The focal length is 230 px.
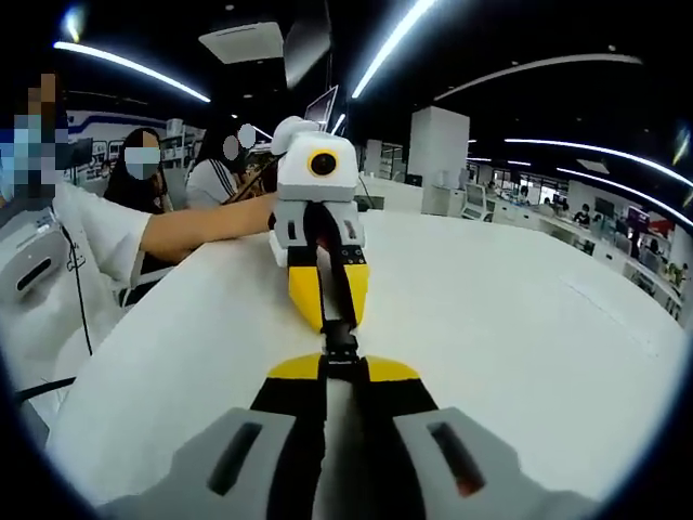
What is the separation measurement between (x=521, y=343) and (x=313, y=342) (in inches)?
6.63

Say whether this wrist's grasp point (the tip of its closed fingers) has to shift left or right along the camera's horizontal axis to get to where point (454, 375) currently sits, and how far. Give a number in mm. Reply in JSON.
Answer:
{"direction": "right", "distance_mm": 57}

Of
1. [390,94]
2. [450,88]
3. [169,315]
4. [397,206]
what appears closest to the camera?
[169,315]

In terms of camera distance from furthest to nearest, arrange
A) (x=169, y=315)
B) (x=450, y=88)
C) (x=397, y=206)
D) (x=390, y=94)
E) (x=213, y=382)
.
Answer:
1. (x=390, y=94)
2. (x=450, y=88)
3. (x=397, y=206)
4. (x=169, y=315)
5. (x=213, y=382)

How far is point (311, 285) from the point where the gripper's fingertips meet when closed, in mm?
62

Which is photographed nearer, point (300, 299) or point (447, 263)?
point (300, 299)

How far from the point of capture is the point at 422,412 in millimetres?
64

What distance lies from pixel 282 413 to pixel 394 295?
0.530ft

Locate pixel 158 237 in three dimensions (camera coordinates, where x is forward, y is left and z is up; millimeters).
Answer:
(277, 305, 35)

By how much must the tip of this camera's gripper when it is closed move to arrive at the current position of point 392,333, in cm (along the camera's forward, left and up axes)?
(3.1, -2.3, 0.1)

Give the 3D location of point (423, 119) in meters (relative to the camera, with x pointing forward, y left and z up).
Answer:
(4.124, -1.734, 3.082)

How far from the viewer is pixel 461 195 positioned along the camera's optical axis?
337.7 cm

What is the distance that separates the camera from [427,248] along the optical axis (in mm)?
347

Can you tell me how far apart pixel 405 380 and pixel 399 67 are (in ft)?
14.958

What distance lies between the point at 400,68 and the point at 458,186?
259.1cm

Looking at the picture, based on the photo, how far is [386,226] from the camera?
45.6 centimetres

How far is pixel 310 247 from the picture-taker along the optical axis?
0.601ft

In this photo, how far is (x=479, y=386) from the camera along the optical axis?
0.106 metres

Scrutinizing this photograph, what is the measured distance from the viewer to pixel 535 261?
1.094 ft

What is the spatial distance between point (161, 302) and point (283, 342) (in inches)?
4.84

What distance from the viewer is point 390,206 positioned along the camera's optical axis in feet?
6.645

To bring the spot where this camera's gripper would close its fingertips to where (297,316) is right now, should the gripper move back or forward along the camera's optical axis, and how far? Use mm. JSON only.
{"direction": "forward", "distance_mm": 45}

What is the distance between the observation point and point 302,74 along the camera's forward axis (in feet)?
2.553

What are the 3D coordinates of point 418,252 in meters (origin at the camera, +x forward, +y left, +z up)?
(0.324, -0.108, 0.009)

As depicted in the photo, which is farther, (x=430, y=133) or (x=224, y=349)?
(x=430, y=133)

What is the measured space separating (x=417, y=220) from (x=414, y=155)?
4844mm

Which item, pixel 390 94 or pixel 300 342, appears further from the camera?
pixel 390 94
